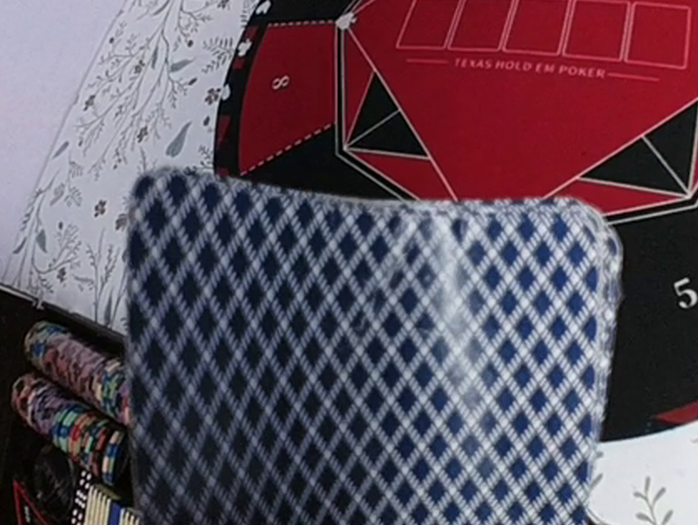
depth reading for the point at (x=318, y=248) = 2.5 inches.
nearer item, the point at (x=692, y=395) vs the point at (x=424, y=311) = The point at (x=424, y=311).
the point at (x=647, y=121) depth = 10.4 inches.
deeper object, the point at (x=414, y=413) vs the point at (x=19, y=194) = The point at (x=19, y=194).
